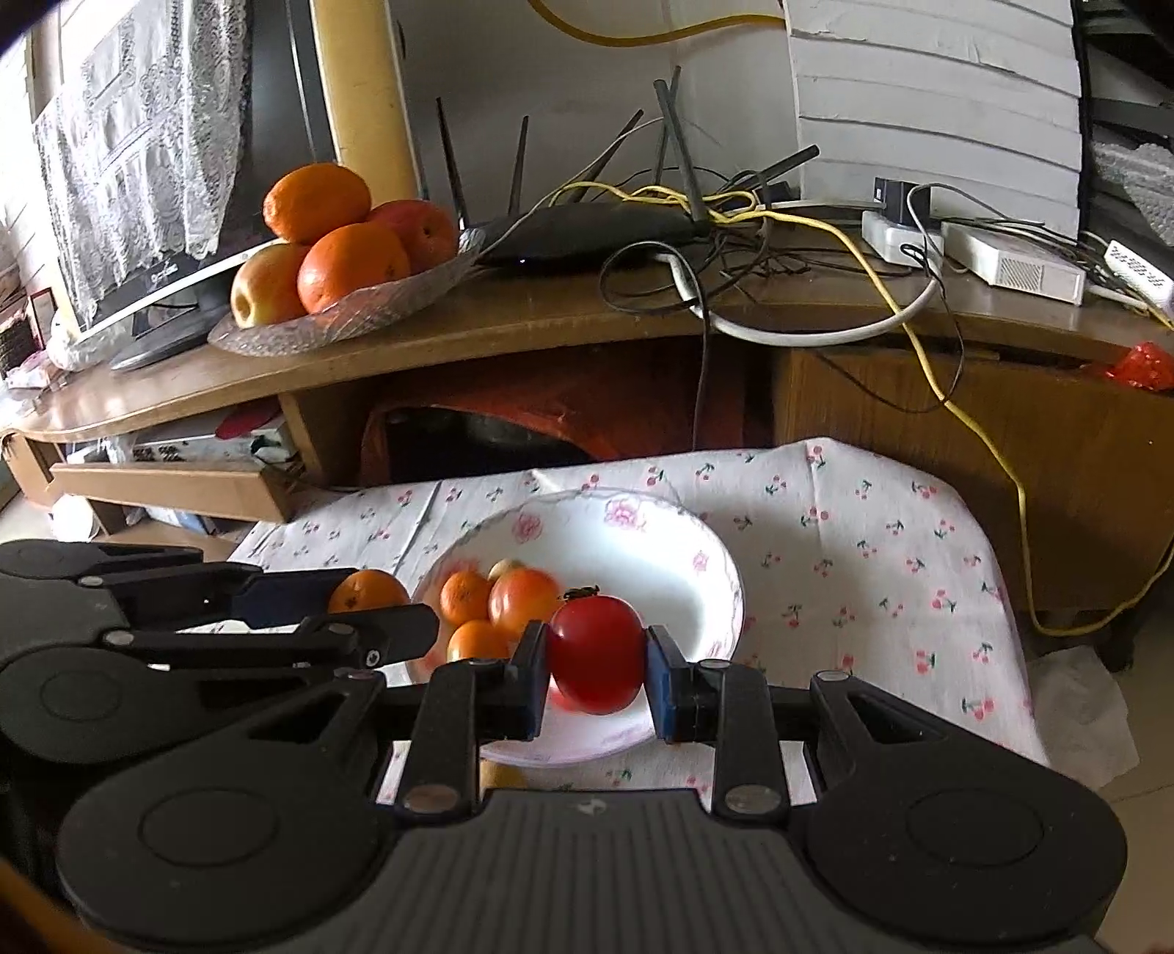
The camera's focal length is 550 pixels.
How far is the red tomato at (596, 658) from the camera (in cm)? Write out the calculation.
Actual size ≈ 3.2 cm
Endpoints: (596, 595), (596, 714)
Apparent size = 714 - 595 = 119 px
Depth = focal length · actual size / apparent size = 550 · 3.2 / 119 = 14.8 cm
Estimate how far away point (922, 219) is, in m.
0.346
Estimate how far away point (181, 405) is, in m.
0.383
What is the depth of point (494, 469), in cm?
50.4
